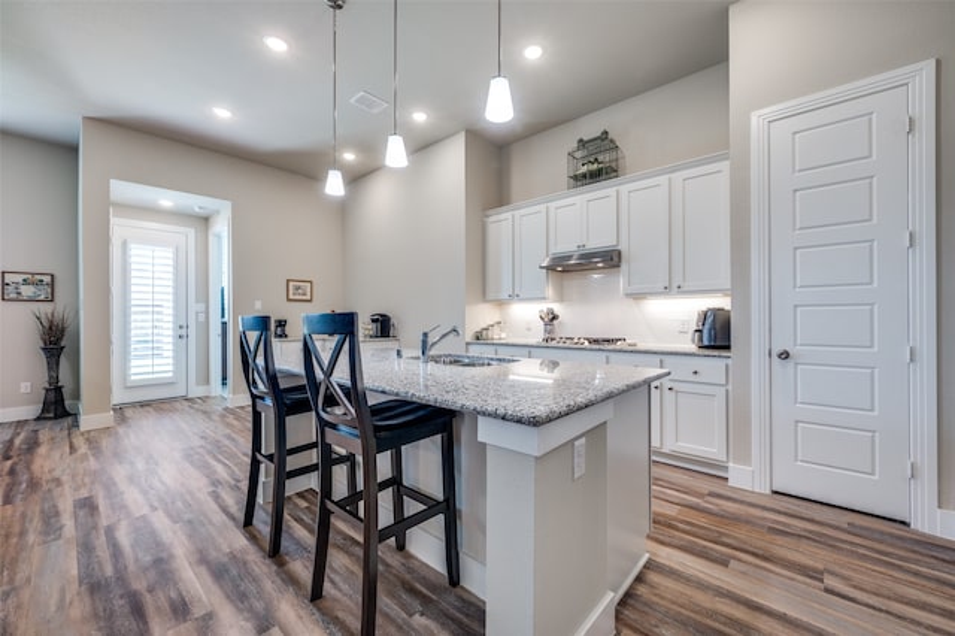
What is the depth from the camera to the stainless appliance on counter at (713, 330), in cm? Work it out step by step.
Edge pixels: (712, 307), (712, 349)
True size across the view ≈ 30.9 cm
Size in pixels = 349 - 307 = 42 px
Focal length ≈ 410 px
Distance from the camera = focal length × true size / size in pixels = 410 × 30.9 / 42 = 301.6 cm
